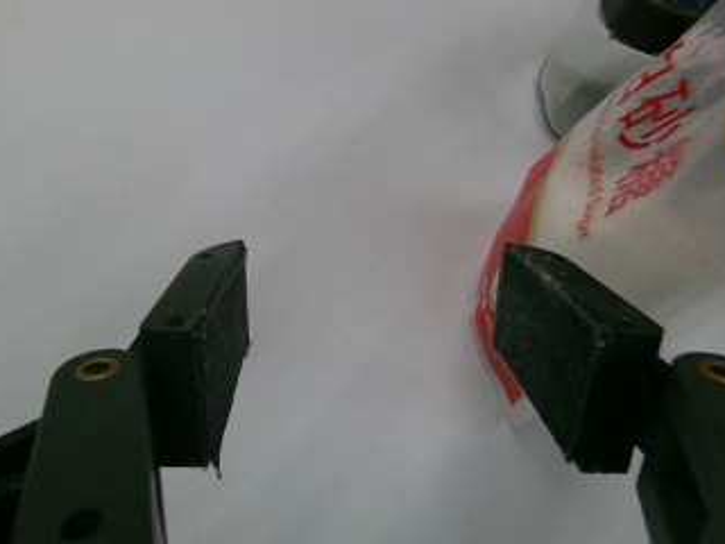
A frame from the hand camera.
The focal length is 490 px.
closer one? the surface at <501, 150> / the bag at <662, 171> bag at <662, 171>
Range to the surface at <436, 379> in inches? Digits only. 8.3
The surface at <368, 506> or the surface at <365, 257>: which one is nearer the camera? surface at <368, 506>
Which of the surface at <465, 30> and the surface at <279, 327> is at the greater distance from the camera? surface at <465, 30>
what depth is the surface at <635, 168> at
Use inches. Digits only. 5.9
